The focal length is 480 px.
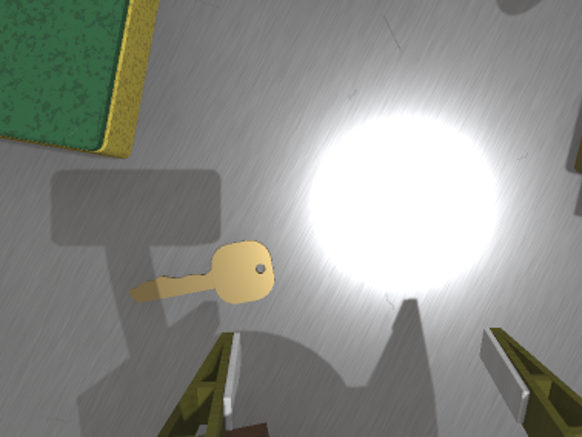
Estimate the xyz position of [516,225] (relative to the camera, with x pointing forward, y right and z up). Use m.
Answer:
(0.196, 0.092, -0.003)

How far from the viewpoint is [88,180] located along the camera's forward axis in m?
0.20

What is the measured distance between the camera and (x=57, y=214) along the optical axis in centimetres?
19.8

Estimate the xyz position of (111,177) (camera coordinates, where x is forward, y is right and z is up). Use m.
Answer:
(0.197, -0.072, 0.017)

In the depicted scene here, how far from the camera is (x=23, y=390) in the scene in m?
0.20

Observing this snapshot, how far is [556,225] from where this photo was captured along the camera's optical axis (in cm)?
19.6

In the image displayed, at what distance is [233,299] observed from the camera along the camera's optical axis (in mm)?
195

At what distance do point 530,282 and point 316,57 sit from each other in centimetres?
12.7

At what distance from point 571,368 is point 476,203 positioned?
77 mm

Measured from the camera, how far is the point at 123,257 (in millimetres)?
198

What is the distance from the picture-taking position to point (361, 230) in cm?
19.7

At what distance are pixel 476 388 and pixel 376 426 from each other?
43 millimetres

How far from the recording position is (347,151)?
0.643 feet

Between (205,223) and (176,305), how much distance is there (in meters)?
0.04
